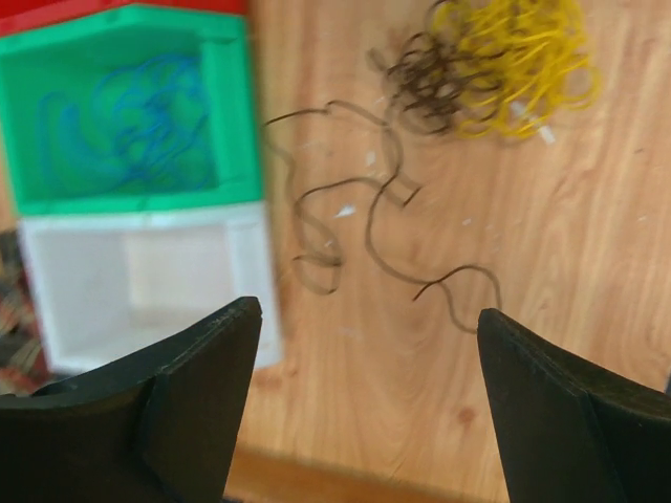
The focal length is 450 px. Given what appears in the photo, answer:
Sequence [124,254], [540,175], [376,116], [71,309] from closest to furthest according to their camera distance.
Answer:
[540,175] < [376,116] < [71,309] < [124,254]

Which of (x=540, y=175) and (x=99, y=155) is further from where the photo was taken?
(x=99, y=155)

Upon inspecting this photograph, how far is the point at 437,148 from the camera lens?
11.53 inches

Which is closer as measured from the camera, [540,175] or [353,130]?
[540,175]

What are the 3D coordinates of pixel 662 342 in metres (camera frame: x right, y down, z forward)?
(0.201, 0.056, 0.261)

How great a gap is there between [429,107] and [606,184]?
0.388 feet

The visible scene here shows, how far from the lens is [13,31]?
1.026 ft

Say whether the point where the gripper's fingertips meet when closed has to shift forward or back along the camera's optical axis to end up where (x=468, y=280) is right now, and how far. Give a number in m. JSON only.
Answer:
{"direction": "forward", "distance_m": 0.154}

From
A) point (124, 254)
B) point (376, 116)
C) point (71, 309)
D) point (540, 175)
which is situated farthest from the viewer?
point (124, 254)

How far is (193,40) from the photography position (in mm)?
306

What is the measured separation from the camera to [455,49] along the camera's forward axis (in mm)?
274

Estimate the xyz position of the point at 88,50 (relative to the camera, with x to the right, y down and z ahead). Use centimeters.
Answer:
(-16.7, -13.6, 32.0)

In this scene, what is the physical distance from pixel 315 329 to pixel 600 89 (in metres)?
0.254

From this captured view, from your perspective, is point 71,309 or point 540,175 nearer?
point 540,175

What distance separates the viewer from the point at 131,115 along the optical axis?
383 mm

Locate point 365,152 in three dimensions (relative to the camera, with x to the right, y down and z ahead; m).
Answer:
(0.021, -0.068, 0.314)

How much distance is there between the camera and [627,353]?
0.886 ft

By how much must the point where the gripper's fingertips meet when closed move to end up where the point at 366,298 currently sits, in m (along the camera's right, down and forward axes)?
(0.013, 0.015, 0.187)

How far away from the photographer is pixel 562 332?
0.284m

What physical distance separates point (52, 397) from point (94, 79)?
0.380 meters

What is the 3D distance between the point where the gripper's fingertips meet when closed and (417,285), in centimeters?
17.6

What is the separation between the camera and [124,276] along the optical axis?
42.1cm

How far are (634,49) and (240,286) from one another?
0.930 ft

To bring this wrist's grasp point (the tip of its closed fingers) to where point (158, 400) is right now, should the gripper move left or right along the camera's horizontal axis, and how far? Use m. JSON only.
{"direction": "left", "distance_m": 0.043}

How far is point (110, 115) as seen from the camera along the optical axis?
1.283 feet

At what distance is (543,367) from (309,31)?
288mm
